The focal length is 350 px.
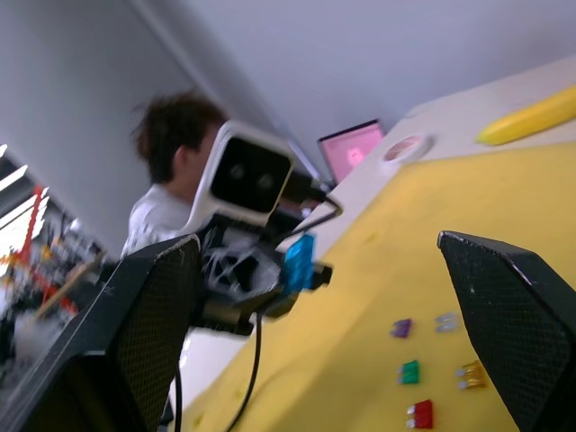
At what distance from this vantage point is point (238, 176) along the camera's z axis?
19.8cm

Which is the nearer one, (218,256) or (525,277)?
(525,277)

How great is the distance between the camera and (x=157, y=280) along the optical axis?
0.072 m

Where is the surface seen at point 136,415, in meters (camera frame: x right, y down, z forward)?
(-0.027, 0.036, 0.063)

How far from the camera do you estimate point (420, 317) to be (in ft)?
1.013

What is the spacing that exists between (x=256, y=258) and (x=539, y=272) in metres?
0.129

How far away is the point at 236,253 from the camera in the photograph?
0.180 meters

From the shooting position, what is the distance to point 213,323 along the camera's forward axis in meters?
0.173

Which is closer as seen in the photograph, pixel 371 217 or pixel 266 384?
pixel 266 384

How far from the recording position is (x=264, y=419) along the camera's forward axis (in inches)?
13.00

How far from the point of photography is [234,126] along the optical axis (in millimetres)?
196

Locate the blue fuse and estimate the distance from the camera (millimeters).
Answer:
(299, 261), 179 millimeters

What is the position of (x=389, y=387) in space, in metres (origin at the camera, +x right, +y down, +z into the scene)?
(0.079, 0.133, 0.272)

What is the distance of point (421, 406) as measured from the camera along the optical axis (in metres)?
0.241

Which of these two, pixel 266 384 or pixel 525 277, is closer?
pixel 525 277

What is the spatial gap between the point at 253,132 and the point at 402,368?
21.5cm

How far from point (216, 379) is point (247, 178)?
1.119 ft

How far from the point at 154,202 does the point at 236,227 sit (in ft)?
2.358
